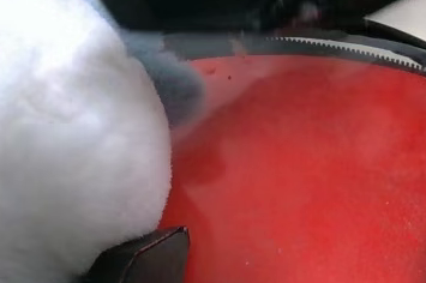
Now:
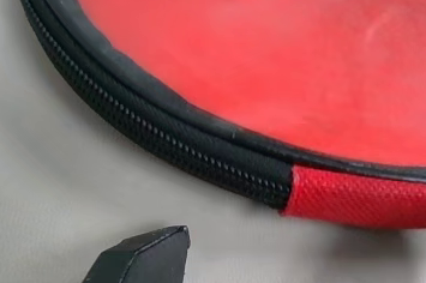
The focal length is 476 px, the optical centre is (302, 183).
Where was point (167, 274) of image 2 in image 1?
on the gripper
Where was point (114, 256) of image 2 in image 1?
on the gripper
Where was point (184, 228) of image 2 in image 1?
on the gripper
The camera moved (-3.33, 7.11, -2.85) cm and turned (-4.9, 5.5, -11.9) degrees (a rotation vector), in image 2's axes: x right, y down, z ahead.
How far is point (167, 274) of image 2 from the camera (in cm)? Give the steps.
In image 1: it moves with the camera, so can't triangulate
Estimated depth ~ 8.7 cm
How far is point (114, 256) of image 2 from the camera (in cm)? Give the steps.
In image 1: it moves with the camera, so can't triangulate
Estimated depth ~ 7.7 cm
